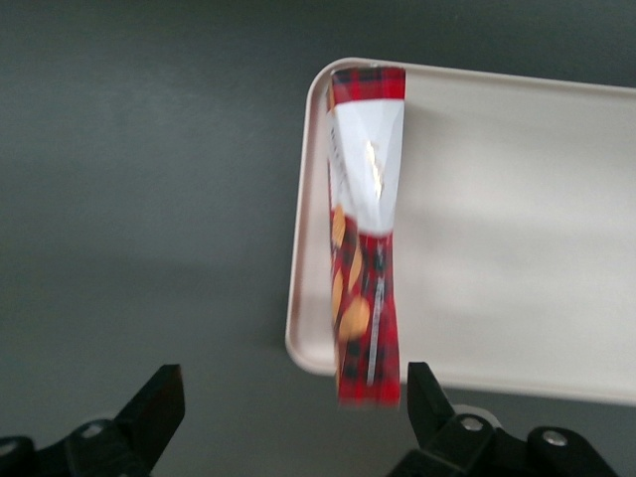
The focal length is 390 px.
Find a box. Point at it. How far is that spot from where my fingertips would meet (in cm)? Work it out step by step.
Where the fingertips would meet: at (292, 367), depth ≈ 16.3 cm
Box: at (367, 239), depth ≈ 24.0 cm
Forward = object depth - fingertip depth = 24.0 - 16.3 = 7.7 cm
Right of the fingertips ≈ 4.1 cm
Down from the fingertips ≈ -5.5 cm
Distance = √(forward² + right² + down²) = √(7.7² + 4.1² + (-5.5)²) = 10.3 cm
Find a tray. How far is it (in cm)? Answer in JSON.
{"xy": [517, 229], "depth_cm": 32.4}
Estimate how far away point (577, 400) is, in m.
0.36
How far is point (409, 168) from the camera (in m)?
0.31
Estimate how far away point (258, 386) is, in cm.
36.5
